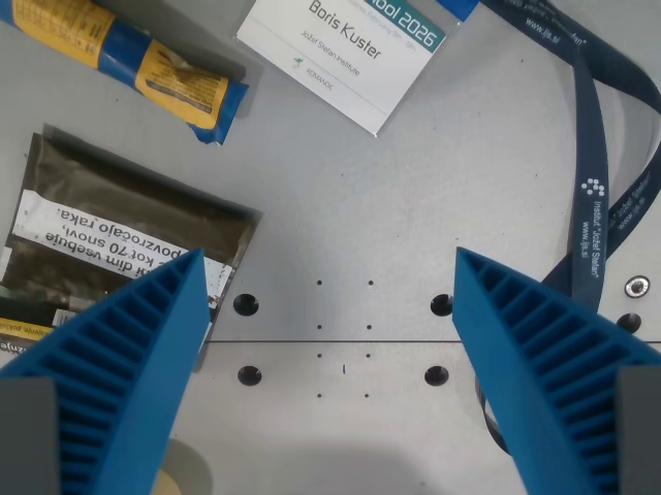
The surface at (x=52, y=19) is 3.4 centimetres above the tabletop.
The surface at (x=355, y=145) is 0.0 centimetres above the tabletop.
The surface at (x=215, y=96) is 2.6 centimetres above the tabletop.
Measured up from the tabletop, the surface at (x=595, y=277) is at 1.5 centimetres.
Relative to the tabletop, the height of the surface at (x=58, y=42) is 2.9 centimetres.
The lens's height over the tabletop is 38.8 centimetres.
